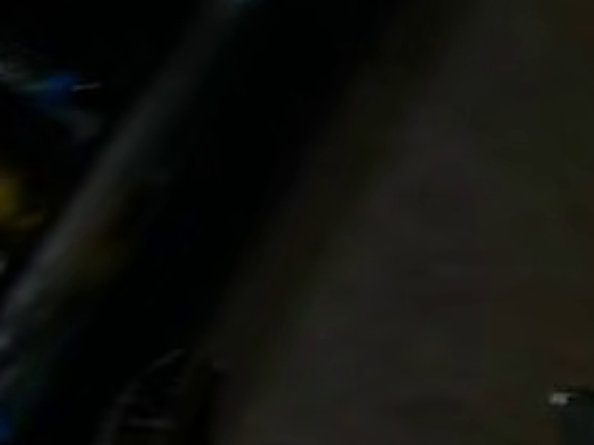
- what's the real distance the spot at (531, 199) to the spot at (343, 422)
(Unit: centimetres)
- 20.7 cm
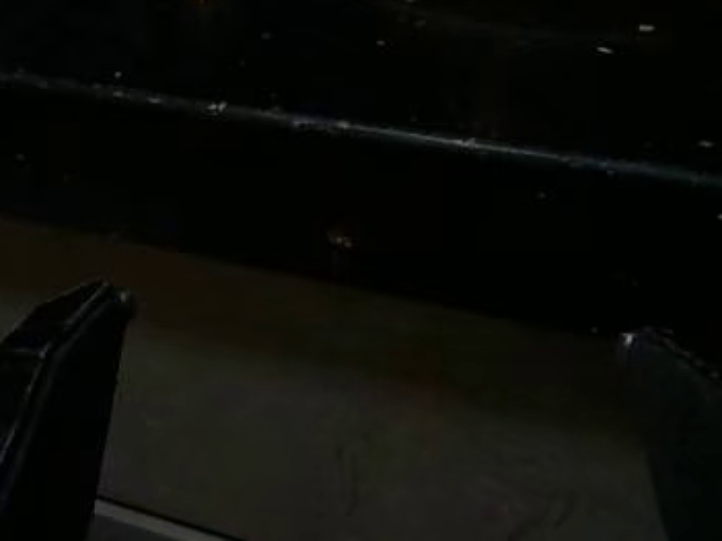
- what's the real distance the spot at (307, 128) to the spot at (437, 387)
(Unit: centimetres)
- 9.1 cm
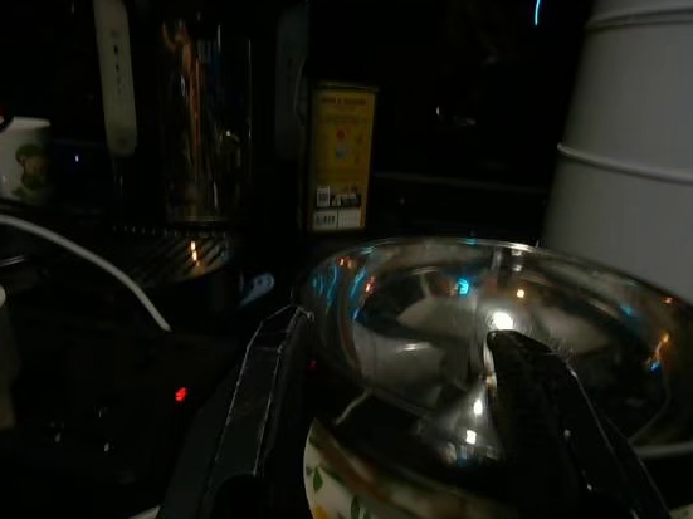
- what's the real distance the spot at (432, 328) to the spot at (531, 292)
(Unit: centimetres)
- 5.4 cm
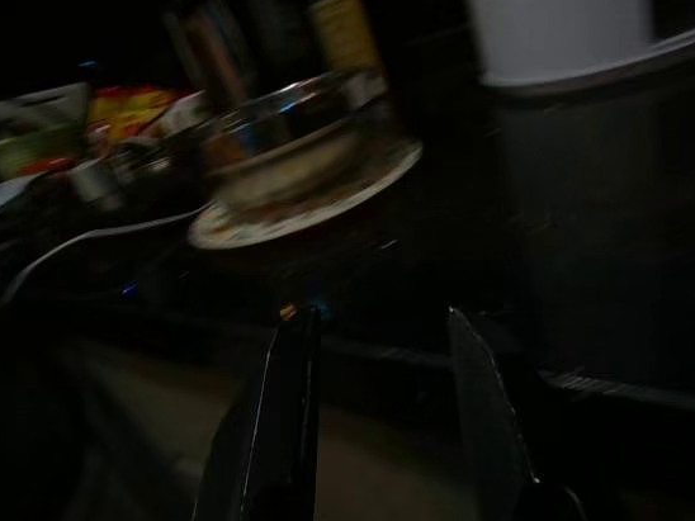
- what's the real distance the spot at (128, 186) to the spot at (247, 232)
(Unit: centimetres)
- 24.8 cm
